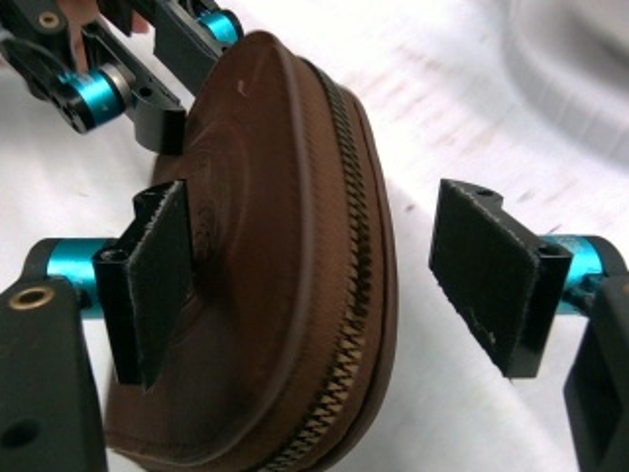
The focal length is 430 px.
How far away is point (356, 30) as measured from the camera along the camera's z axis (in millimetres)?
221

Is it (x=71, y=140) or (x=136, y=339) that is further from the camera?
(x=71, y=140)

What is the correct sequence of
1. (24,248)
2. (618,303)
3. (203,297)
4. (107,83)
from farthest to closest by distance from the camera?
(24,248), (107,83), (203,297), (618,303)

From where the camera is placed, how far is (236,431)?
7.3 centimetres

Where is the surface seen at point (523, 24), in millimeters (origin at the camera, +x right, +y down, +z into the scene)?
(84, -86, 179)

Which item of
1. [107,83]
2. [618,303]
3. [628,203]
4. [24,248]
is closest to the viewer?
[618,303]

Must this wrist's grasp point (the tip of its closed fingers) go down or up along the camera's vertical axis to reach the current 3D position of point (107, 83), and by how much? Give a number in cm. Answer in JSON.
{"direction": "up", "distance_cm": 5.0}

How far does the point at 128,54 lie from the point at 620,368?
0.134 m

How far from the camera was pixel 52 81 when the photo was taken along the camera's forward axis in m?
0.115

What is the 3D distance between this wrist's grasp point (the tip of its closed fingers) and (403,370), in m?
0.042

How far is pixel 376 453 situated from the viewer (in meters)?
0.111

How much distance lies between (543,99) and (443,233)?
10.0 cm

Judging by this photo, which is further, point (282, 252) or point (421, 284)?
point (421, 284)

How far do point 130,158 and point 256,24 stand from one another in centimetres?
11.1

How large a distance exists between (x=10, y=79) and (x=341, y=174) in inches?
11.21

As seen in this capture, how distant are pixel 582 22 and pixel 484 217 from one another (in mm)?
138

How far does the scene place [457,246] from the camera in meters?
0.093

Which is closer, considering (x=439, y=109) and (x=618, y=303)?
(x=618, y=303)

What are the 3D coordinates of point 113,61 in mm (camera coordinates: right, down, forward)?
(-60, -52, 121)

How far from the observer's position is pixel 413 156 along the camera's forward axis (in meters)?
0.166

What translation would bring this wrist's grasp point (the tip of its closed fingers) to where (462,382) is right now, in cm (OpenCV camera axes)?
(4.0, 3.3, 0.6)

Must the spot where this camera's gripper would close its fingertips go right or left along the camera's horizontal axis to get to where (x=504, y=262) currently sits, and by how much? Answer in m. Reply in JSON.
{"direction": "right", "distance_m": 0.034}

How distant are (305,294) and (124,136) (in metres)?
0.172

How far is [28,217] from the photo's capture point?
184 mm

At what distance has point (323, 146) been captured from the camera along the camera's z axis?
0.085m

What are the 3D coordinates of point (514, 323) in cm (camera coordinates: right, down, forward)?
(3.4, 1.5, 7.5)

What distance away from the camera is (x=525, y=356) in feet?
0.250
